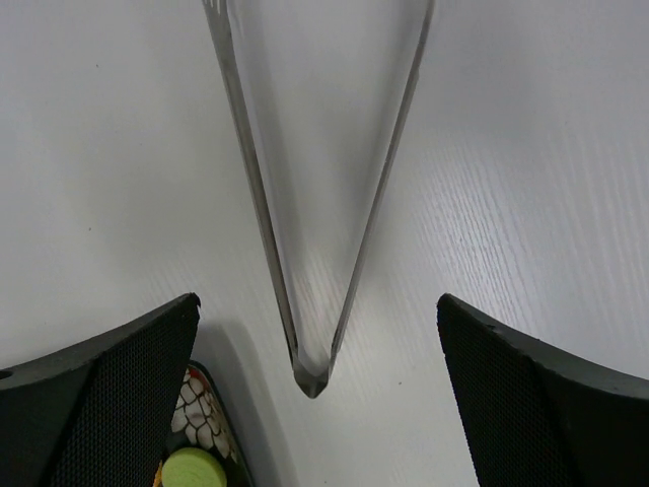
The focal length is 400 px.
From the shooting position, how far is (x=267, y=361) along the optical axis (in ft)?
0.837

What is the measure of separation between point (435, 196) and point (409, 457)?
17.0cm

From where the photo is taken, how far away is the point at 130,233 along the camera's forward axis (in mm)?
248

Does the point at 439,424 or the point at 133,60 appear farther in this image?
the point at 439,424

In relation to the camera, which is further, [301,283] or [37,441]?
[301,283]

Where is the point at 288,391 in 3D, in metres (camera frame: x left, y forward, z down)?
(0.023, 0.258, 0.094)

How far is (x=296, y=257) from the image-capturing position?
0.241 metres

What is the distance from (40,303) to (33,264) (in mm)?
27

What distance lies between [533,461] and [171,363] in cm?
10.1

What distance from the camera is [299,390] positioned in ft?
0.842

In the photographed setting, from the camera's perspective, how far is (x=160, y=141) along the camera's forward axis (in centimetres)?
23.6

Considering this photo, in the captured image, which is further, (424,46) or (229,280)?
(229,280)

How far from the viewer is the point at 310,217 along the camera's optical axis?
236 mm

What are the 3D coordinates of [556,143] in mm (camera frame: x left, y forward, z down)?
(-127, 216, -57)

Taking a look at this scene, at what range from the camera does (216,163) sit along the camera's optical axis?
0.772 feet

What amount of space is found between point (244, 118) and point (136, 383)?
0.168 metres

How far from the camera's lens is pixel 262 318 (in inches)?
9.85
